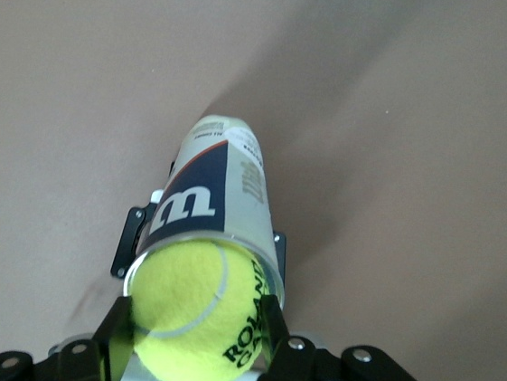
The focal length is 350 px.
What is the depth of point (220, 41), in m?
0.316
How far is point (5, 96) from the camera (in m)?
0.333
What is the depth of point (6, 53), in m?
0.318
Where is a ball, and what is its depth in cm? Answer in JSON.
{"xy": [196, 290], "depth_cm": 14.2}
